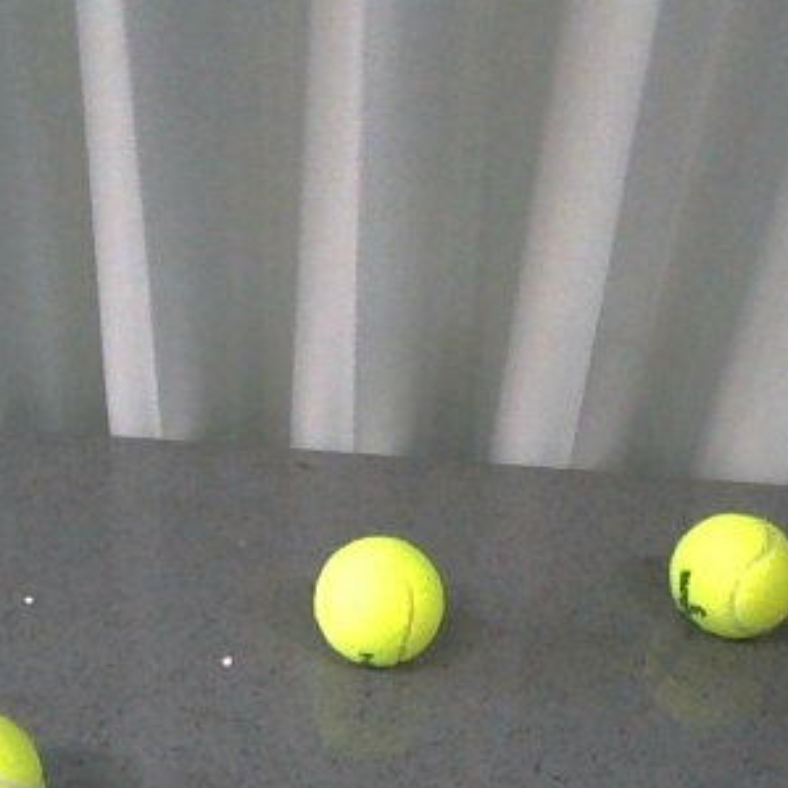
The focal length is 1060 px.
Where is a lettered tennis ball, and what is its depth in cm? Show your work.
Location: (736, 570)
Opposite edges: (736, 515), (736, 639)
Span in the image = 639 − 515 = 124 px
True span ≈ 6.9 cm
Distance = focal length × true span ÷ span in the image = 1060 × 6.9 ÷ 124 = 59.0 cm
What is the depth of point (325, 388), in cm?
74.1
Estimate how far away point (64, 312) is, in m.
0.74
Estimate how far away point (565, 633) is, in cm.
59.4
